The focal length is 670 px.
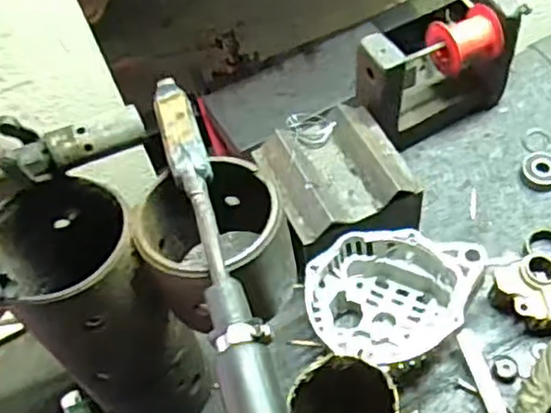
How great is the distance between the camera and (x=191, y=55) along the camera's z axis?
1343mm

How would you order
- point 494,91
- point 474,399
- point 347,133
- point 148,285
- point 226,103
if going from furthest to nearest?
point 226,103, point 494,91, point 347,133, point 474,399, point 148,285

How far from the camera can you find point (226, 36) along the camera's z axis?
1302mm

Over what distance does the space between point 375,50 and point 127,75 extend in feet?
2.55

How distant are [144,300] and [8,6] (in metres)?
0.32

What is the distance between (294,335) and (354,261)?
89 millimetres

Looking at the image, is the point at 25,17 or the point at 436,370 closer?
the point at 436,370

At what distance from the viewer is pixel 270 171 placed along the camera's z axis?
2.014 feet

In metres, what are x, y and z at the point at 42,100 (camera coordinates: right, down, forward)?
(-0.223, -0.102, 0.691)

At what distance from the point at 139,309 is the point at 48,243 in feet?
0.31

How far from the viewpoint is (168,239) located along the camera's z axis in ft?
1.49

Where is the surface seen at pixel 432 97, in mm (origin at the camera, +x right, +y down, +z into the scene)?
(166, -115, 695)

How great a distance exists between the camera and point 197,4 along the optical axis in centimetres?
238.6

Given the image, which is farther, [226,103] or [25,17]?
[226,103]

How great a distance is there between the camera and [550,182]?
0.66 meters

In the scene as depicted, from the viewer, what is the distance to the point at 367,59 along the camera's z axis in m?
0.61

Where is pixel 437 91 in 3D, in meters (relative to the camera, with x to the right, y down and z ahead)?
(0.172, -0.122, 0.696)

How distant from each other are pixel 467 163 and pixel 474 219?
0.244ft

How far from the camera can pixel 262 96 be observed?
1011mm

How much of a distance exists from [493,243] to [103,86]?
1.366ft

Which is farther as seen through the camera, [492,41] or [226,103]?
[226,103]

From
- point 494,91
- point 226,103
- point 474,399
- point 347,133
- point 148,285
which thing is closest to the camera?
point 148,285

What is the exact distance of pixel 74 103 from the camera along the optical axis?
0.71m
